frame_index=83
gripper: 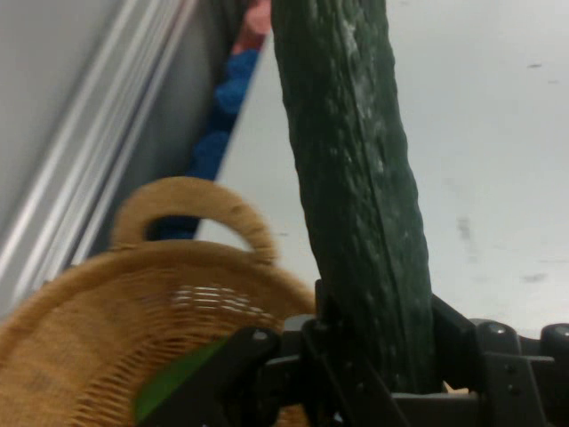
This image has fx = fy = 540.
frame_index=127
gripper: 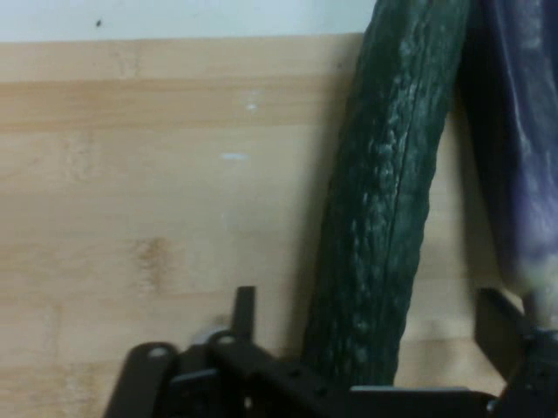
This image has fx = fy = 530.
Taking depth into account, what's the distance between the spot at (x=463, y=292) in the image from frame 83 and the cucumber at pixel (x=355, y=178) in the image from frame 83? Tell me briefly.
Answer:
Around 12.5 inches.
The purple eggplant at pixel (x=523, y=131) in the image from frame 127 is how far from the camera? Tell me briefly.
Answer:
Depth: 7.4 inches.
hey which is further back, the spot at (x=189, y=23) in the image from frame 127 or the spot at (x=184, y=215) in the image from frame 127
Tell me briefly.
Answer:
The spot at (x=189, y=23) in the image from frame 127 is deeper.
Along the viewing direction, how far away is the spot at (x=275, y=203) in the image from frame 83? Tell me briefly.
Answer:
About 19.0 inches from the camera.
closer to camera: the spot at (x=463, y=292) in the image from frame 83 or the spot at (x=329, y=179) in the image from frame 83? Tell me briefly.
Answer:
It looks like the spot at (x=329, y=179) in the image from frame 83 is nearer.
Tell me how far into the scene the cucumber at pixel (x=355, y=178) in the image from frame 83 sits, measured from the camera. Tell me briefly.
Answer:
5.0 inches or so.
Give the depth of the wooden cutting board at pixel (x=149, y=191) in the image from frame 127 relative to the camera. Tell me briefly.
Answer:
Around 8.1 inches.
